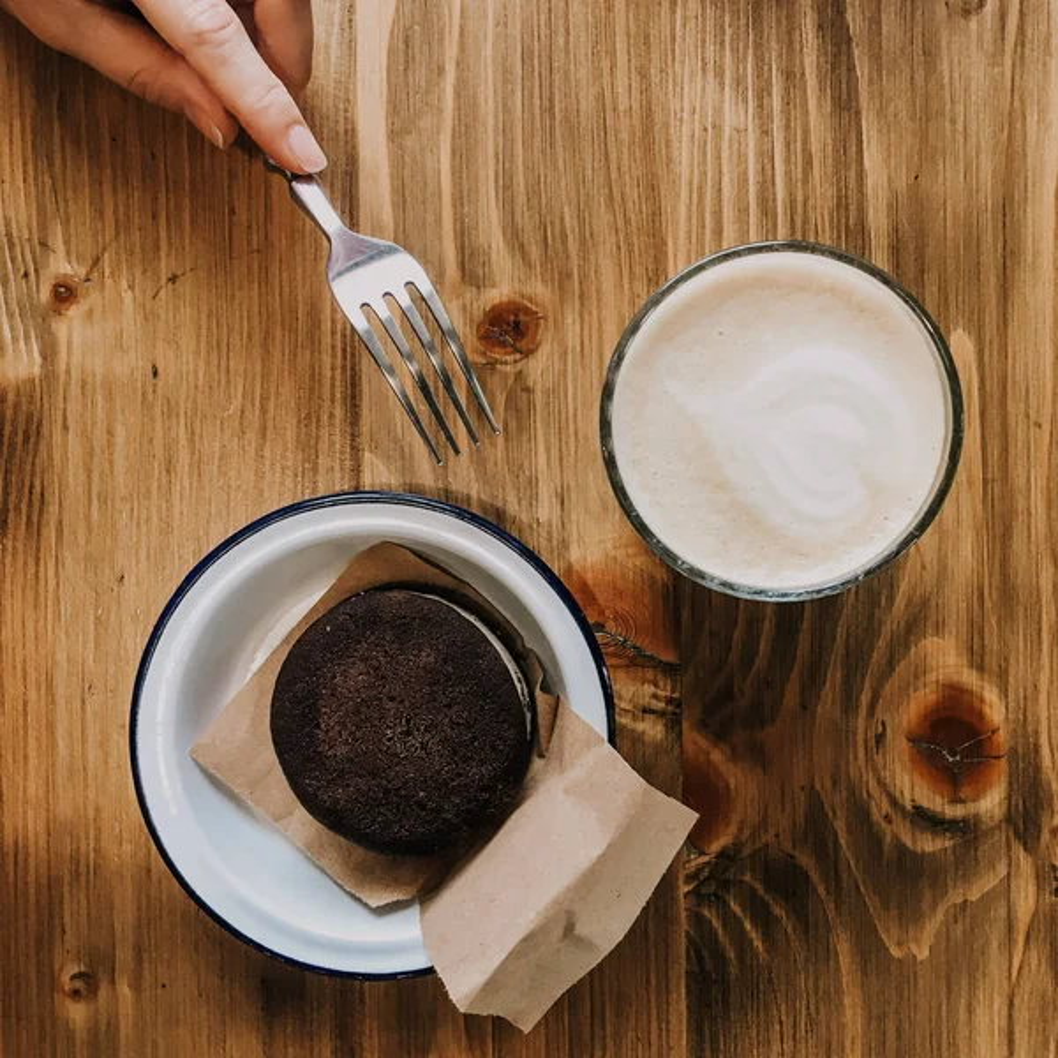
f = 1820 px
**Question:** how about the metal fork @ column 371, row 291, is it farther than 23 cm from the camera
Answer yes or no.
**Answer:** Yes

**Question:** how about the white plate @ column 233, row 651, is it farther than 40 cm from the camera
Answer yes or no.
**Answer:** Yes

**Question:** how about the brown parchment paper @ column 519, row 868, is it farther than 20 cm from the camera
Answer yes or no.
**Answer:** Yes

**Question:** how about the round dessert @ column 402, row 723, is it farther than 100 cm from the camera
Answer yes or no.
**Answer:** No

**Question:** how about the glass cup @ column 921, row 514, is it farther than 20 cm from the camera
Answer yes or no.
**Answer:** Yes

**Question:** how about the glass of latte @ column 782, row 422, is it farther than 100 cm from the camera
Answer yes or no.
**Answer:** No

